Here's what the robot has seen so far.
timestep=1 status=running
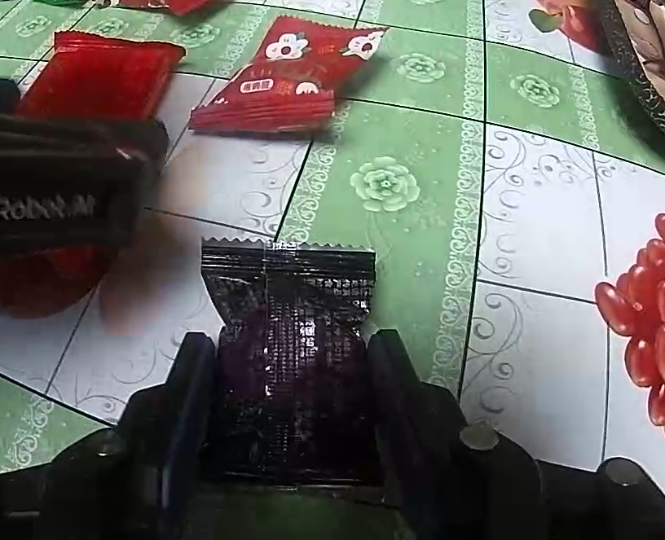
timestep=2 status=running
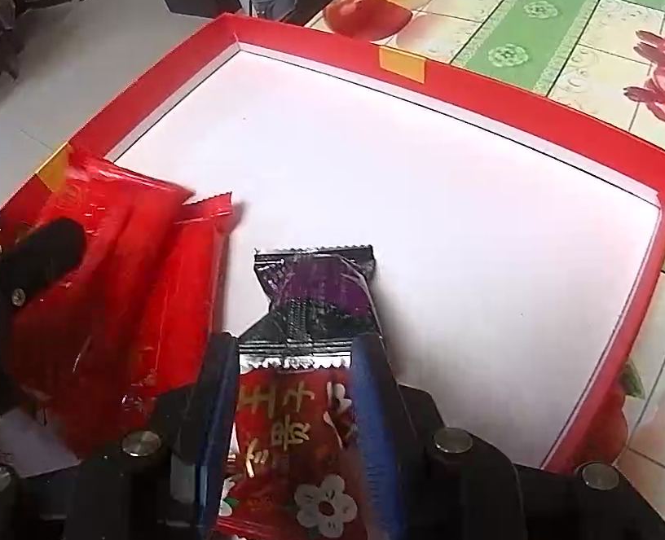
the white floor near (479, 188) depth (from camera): 197 mm
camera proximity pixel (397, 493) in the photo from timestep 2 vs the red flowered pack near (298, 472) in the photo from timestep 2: pixel (397, 493) in the photo from timestep 2
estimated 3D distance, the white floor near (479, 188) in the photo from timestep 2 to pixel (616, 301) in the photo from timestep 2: 72 mm
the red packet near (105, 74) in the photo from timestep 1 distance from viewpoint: 166 mm
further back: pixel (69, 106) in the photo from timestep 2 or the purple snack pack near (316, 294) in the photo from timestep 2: pixel (69, 106) in the photo from timestep 2
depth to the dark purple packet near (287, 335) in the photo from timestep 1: 119 mm
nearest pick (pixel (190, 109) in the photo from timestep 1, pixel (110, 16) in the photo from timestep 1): pixel (190, 109) in the photo from timestep 1
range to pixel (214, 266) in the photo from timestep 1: 127 mm
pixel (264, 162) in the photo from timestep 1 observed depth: 164 mm
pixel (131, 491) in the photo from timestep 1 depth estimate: 69 mm
